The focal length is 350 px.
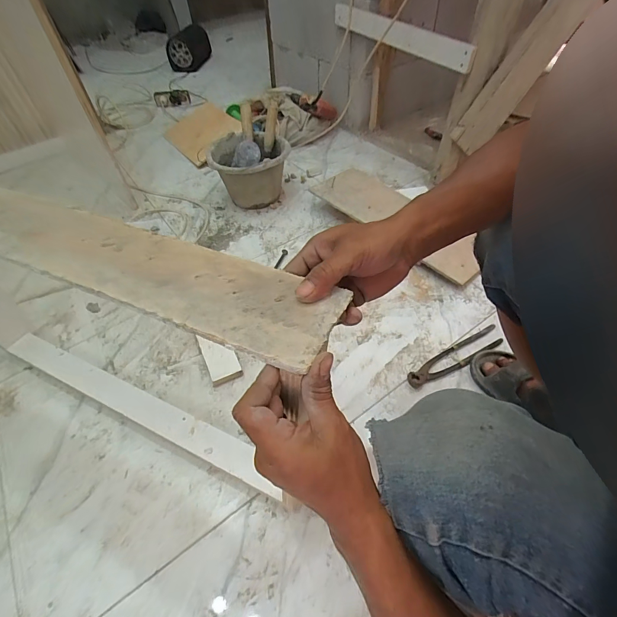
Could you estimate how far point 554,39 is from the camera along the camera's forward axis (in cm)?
88.2

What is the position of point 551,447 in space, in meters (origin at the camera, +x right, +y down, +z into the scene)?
(0.160, 0.092, 0.228)

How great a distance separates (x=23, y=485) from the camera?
1.892 ft

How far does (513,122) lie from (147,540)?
1547mm

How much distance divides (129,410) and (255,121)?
1.112 meters

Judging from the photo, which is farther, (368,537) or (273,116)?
(273,116)

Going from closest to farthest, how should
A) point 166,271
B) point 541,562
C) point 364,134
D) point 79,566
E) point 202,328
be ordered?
point 541,562 < point 202,328 < point 166,271 < point 79,566 < point 364,134

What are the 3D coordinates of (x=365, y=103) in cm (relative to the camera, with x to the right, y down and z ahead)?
(20.5, -74.5, 125.9)

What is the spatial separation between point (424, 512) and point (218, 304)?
0.693ft

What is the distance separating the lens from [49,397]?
677 mm

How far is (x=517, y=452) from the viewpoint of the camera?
21.2 centimetres

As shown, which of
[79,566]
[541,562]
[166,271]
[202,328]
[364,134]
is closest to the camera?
[541,562]

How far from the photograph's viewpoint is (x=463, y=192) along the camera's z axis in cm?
32.8

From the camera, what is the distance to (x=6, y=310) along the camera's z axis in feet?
2.399

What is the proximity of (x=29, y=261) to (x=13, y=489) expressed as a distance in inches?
18.61

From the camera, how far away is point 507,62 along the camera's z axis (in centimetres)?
87.0

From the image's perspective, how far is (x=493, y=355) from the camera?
2.206ft

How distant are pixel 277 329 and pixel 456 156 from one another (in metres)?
0.992

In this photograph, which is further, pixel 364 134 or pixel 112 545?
pixel 364 134

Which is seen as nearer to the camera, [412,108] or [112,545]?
[112,545]

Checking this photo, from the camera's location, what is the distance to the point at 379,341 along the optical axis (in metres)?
0.735

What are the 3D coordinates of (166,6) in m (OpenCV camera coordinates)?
(-0.808, -1.714, 1.966)

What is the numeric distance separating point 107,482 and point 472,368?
0.679 metres
